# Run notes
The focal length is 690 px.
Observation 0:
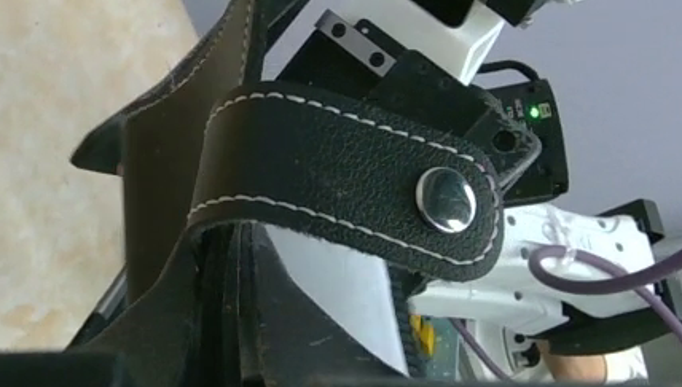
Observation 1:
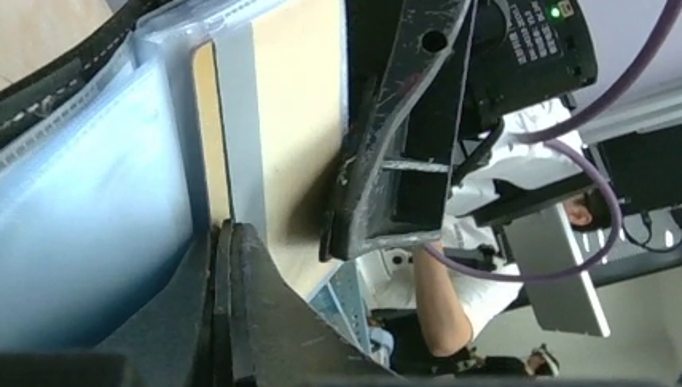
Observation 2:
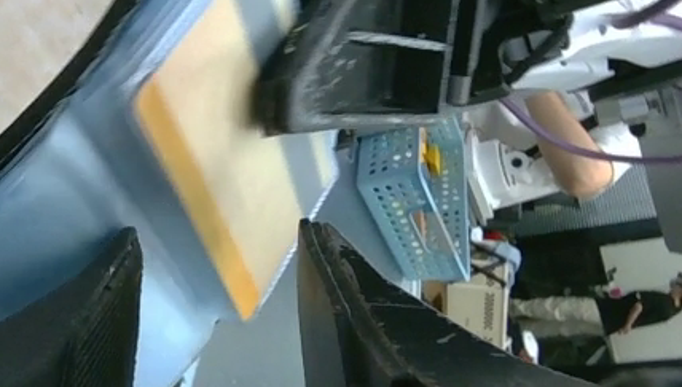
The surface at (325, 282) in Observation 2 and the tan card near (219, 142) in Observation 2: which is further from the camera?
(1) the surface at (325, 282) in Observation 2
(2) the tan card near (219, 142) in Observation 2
(2)
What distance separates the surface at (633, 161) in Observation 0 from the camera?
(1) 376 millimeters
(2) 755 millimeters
(2)
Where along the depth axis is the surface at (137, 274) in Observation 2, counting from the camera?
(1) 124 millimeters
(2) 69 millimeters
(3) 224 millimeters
(1)
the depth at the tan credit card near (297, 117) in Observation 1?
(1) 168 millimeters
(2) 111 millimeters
(1)
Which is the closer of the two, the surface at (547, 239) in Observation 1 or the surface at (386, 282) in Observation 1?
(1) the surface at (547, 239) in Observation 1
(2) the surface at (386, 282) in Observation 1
(1)
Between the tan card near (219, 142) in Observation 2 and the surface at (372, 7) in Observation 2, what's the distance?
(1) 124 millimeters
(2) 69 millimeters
(2)
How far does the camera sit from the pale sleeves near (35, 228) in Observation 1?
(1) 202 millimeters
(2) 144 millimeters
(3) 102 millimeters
(3)
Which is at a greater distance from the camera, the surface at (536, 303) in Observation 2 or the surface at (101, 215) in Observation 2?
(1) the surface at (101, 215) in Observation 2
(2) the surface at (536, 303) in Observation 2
(2)
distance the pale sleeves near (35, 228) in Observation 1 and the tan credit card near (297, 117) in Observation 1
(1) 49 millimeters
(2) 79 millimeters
(2)
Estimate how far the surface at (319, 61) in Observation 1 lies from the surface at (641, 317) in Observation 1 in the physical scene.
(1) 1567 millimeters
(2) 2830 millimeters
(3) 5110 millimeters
(3)
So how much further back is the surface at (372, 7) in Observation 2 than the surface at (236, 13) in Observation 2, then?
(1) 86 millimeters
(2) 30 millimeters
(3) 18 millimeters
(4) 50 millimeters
(4)
